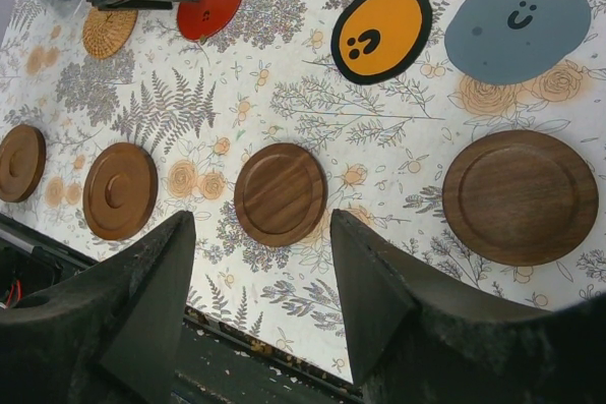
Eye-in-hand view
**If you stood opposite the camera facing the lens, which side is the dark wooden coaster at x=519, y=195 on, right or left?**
left

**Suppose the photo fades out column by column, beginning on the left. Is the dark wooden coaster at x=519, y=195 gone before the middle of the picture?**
no

